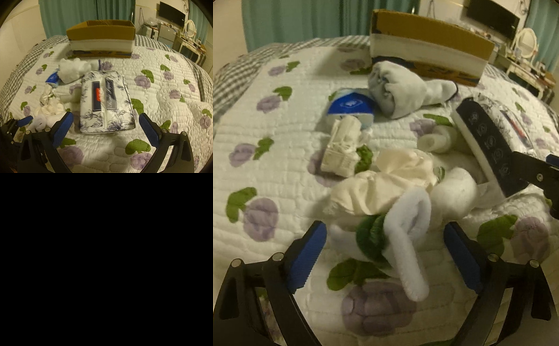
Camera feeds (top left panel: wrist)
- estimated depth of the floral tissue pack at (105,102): 11.6cm.
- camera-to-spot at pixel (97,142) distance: 11.2cm.
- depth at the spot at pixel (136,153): 9.5cm.
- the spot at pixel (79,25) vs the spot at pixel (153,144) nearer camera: The spot at pixel (153,144).
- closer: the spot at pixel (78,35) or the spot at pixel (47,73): The spot at pixel (78,35).
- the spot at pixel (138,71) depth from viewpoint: 22.4cm.
